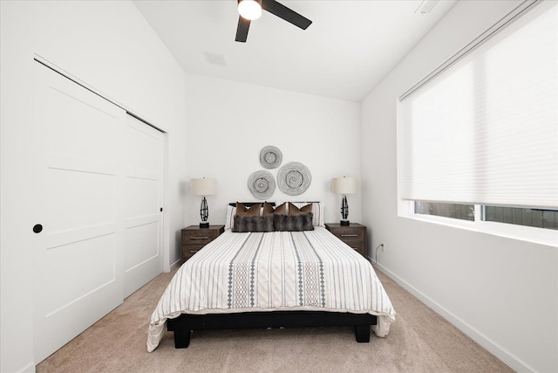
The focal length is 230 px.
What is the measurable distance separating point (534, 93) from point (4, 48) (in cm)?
311

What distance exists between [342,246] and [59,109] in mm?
2593

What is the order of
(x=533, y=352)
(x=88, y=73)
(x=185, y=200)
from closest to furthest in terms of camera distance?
(x=533, y=352) → (x=88, y=73) → (x=185, y=200)

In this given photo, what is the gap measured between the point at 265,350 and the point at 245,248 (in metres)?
0.84

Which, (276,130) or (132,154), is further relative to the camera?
(276,130)

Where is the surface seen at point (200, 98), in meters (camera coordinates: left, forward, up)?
(1.32, 3.84, 1.49)

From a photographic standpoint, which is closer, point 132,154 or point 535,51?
point 535,51

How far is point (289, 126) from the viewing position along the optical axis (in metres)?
3.90

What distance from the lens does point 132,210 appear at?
2.56 m

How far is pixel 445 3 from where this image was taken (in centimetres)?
188

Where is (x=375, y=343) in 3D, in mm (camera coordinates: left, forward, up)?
(-712, 1680, -1159)

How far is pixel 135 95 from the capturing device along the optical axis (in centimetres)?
253

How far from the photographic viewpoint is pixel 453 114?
78.1 inches

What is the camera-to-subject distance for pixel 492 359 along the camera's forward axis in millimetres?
1501

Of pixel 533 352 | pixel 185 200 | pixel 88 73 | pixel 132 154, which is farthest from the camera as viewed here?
pixel 185 200

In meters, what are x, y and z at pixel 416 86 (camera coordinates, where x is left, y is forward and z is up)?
(-1.46, 2.42, 1.06)

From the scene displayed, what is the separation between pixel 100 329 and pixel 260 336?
134 cm

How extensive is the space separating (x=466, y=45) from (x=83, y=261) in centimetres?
355

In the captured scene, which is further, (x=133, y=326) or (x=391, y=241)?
(x=391, y=241)

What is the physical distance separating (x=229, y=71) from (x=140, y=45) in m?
1.25

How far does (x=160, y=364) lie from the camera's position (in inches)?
59.0

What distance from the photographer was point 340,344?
1672mm

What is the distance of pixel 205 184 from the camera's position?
3.38 meters
